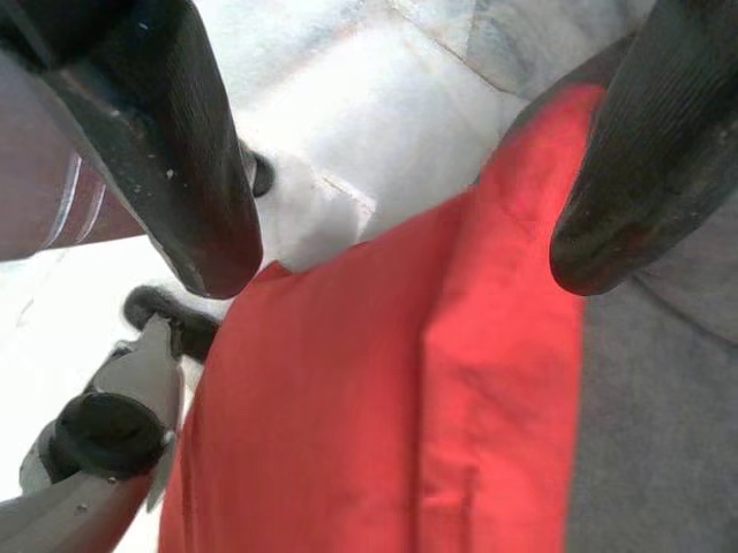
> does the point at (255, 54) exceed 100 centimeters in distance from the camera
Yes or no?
No.
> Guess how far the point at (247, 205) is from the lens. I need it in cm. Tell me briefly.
That's 8.2 centimeters.
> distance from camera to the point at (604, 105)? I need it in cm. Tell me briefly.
Looks like 7.8 centimeters.
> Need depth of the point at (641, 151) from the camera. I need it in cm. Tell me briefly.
I'd say 6.7 centimeters.
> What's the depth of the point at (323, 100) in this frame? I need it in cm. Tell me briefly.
Depth: 65.0 centimeters.
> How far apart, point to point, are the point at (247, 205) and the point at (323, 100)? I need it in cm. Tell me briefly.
I get 62.1 centimeters.
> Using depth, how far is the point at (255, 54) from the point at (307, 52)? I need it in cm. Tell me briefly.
I get 7.2 centimeters.
